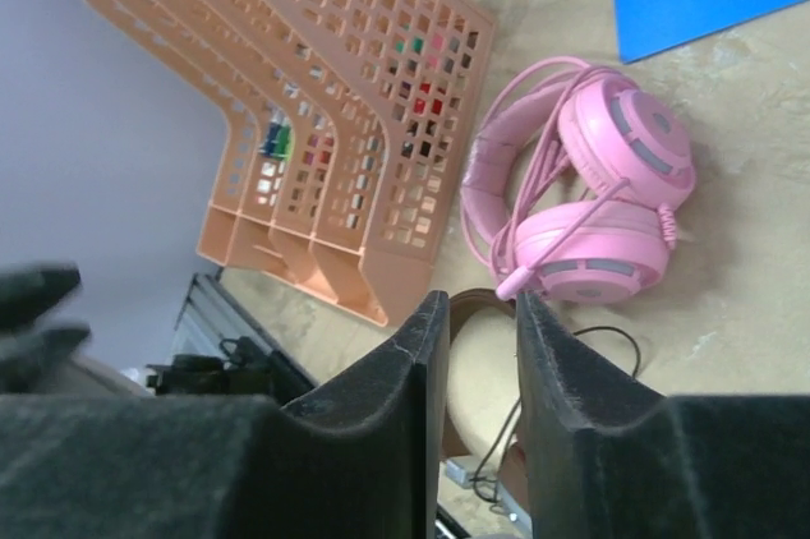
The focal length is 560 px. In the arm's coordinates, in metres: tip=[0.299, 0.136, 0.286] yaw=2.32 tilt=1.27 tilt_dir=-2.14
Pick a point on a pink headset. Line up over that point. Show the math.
Pink headset: pixel (580, 252)
Going straight down, the gripper lands at: (756, 358)
Error right in the image ≈ -0.068 m
Error up in the image ≈ 0.061 m
Image right, in the arm's axes = (cos(yaw), sin(yaw)) = (cos(2.32), sin(2.32)) = (-0.681, 0.732)
Image up, in the arm's axes = (-sin(yaw), cos(yaw)) = (-0.732, -0.681)
Move = error right × image right + error up × image up = -0.068 × (-0.681, 0.732) + 0.061 × (-0.732, -0.681) = (0.002, -0.091) m
Target = tip + move = (0.299, 0.136) + (0.002, -0.091) = (0.301, 0.045) m
Length of the move = √(0.002² + (-0.091)²) = 0.091 m
Lined up before the move (within 0.02 m)? 0.091 ≥ 0.02, so no
